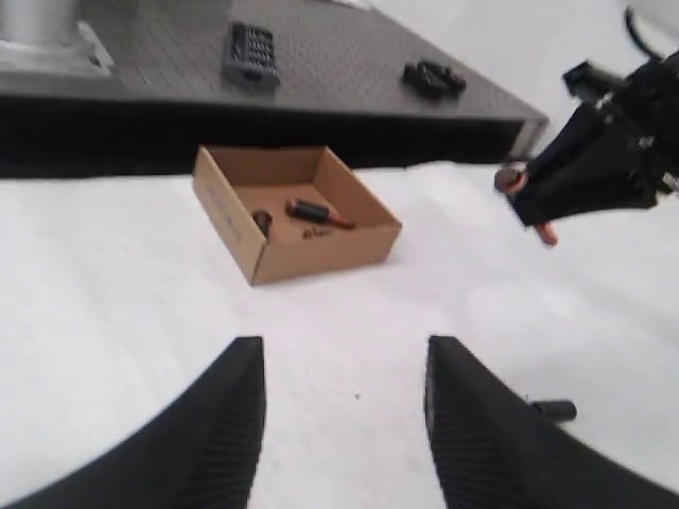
Question: Depth reading at the bolt @ (509, 180), in centimeters? Just the number.
Answer: 30.5

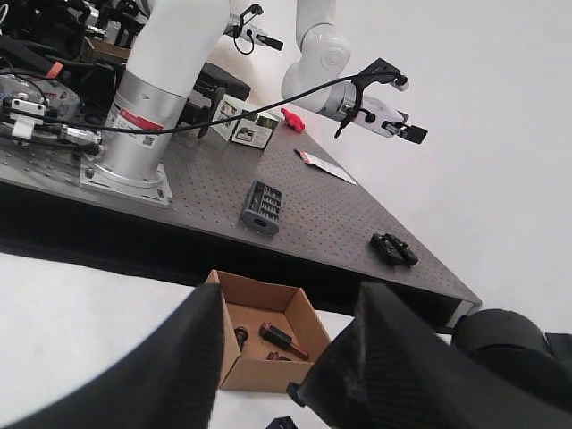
Question: Depth reading at point (111, 89), in centimeters? Just the number.
Answer: 78.2

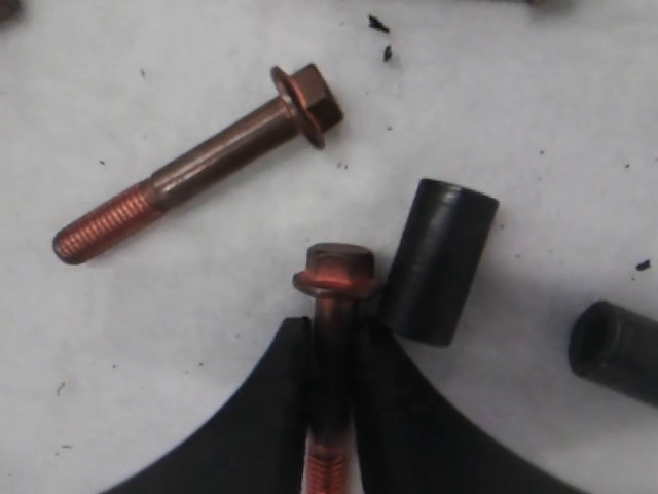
Question: Depth reading at the bolt @ (334, 279), in centimeters? Just the number.
Answer: 10.2

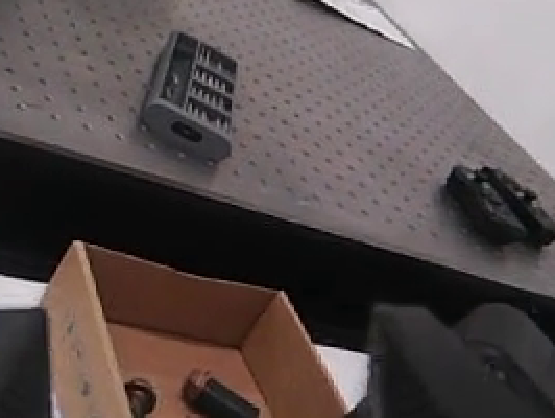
Question: Depth reading at point (520, 212), in centimeters? Just the number.
Answer: 96.6

